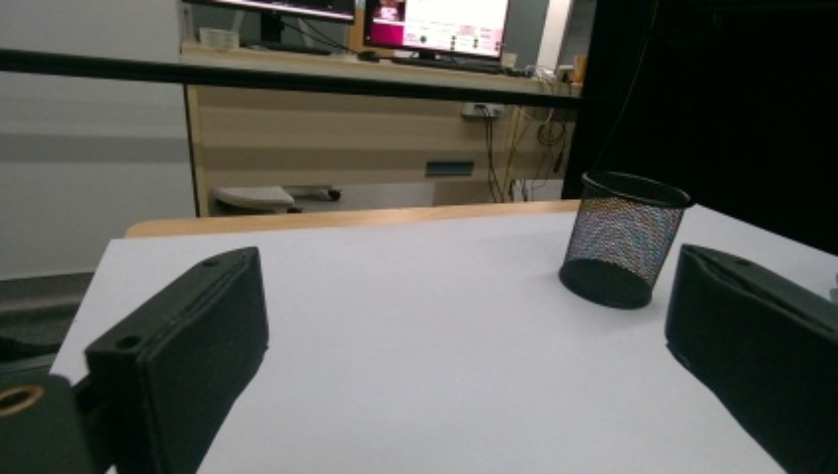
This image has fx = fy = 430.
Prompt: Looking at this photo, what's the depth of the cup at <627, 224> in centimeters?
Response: 34.2

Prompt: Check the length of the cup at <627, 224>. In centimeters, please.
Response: 11.9

